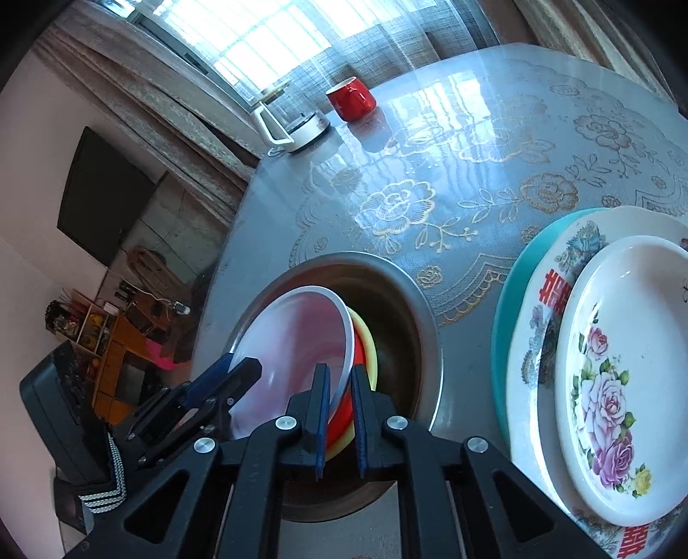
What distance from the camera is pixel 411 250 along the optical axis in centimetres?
21.6

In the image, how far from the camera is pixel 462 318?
0.532 ft

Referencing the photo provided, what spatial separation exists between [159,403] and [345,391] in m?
0.149

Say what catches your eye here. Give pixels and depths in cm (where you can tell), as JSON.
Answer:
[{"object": "rose-patterned plate", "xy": [624, 366]}, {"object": "red bowl", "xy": [340, 424], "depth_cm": 11.4}, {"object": "basin", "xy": [387, 267], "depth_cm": 15.2}, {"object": "teal plate", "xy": [505, 301], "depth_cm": 13.4}, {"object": "yellow bowl", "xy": [371, 344]}]

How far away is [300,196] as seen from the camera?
0.401 meters

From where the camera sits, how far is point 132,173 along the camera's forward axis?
0.949 m

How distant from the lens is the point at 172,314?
5.481ft

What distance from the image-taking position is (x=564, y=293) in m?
0.096

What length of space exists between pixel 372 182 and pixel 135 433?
13.88 inches

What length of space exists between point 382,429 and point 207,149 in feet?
3.516

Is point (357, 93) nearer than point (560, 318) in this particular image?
No

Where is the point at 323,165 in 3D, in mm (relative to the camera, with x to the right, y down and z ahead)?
(-25, -237, 422)

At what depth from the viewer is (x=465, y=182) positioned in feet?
0.712

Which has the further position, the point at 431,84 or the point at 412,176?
the point at 431,84

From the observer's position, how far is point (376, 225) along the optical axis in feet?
0.844

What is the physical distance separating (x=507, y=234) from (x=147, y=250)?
1878mm

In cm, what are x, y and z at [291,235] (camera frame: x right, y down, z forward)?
(-6.2, -8.7, 34.7)

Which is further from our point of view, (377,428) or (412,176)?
(412,176)
